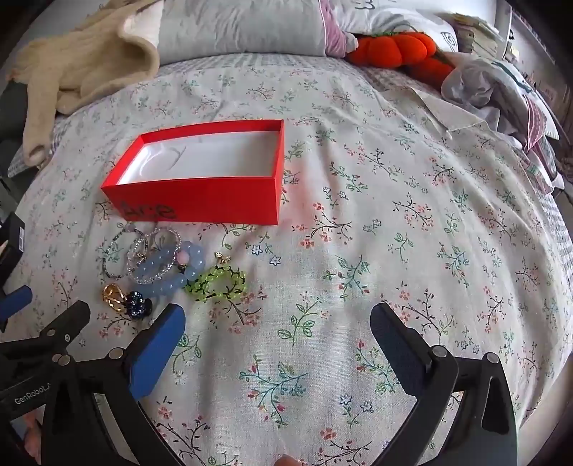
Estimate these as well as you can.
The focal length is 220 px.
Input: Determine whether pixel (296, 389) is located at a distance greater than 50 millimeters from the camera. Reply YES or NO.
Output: YES
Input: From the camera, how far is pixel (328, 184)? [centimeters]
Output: roughly 23.1 centimeters
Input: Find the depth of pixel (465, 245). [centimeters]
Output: roughly 18.5 centimeters
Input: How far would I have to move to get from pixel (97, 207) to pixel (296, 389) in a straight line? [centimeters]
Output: roughly 30.6 centimeters
